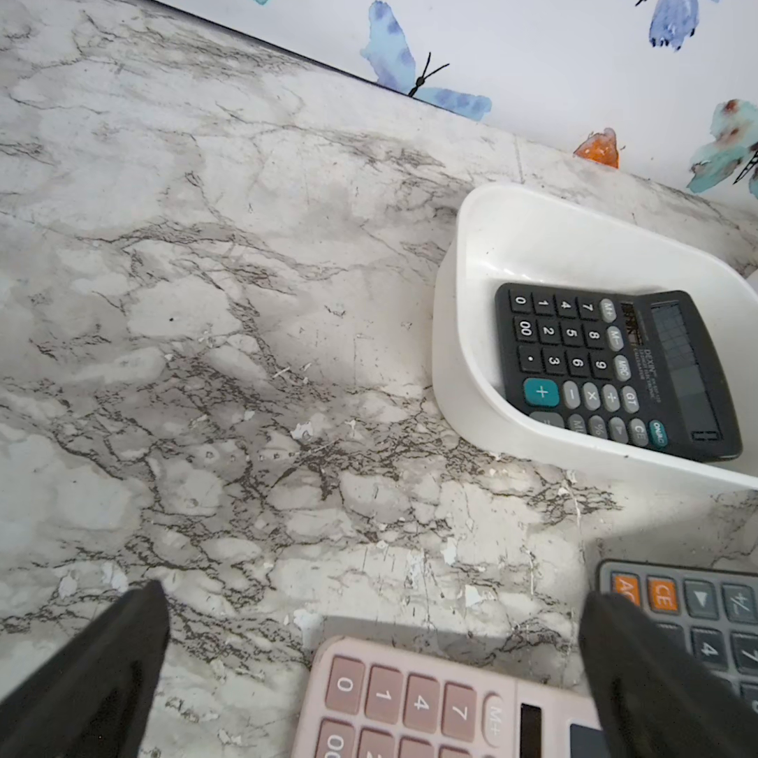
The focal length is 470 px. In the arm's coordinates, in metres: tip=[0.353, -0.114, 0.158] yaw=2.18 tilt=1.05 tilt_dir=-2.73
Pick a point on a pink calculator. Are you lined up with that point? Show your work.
Pink calculator: at (391, 703)
Where the gripper would land if lowered straight down: (269, 635)
Error right in the picture ≈ 0.054 m
Error up in the picture ≈ -0.026 m
Picture right, in the arm's axes = (cos(yaw), sin(yaw)) = (cos(2.18), sin(2.18)) = (-0.572, 0.820)
Picture up, in the arm's axes = (-sin(yaw), cos(yaw)) = (-0.820, -0.572)
Move = error right × picture right + error up × picture up = 0.054 × (-0.572, 0.820) + (-0.026) × (-0.820, -0.572) = (-0.010, 0.059) m
New position = tip + move = (0.353, -0.114) + (-0.010, 0.059) = (0.343, -0.055) m
Distance to move = √((-0.010)² + 0.059²) = 0.060 m
Lined up (within 0.02 m)? 0.060 ≥ 0.02, so no
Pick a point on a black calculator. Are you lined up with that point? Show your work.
Black calculator: at (610, 363)
Where the gripper would land if lowered straight down: (269, 635)
Error right in the picture ≈ 0.196 m
Error up in the picture ≈ 0.141 m
Picture right, in the arm's axes = (cos(yaw), sin(yaw)) = (cos(2.18), sin(2.18)) = (-0.572, 0.820)
Picture up, in the arm's axes = (-sin(yaw), cos(yaw)) = (-0.820, -0.572)
Move = error right × picture right + error up × picture up = 0.196 × (-0.572, 0.820) + 0.141 × (-0.820, -0.572) = (-0.228, 0.080) m
New position = tip + move = (0.353, -0.114) + (-0.228, 0.080) = (0.125, -0.034) m
Distance to move = √((-0.228)² + 0.080²) = 0.242 m
Lined up (within 0.02 m)? 0.242 ≥ 0.02, so no
